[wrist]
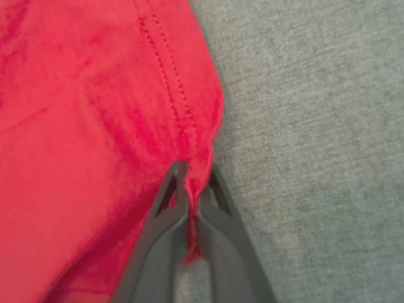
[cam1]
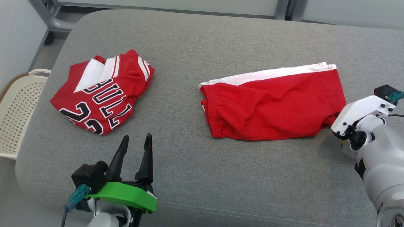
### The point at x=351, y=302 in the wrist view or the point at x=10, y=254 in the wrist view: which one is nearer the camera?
point at x=351, y=302 in the wrist view

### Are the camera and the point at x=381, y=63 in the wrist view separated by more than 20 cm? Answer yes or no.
No.

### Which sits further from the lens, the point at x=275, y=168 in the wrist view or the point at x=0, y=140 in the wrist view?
point at x=0, y=140 in the wrist view

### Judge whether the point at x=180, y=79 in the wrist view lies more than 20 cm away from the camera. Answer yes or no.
No.

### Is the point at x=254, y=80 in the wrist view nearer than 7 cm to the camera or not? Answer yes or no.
No.

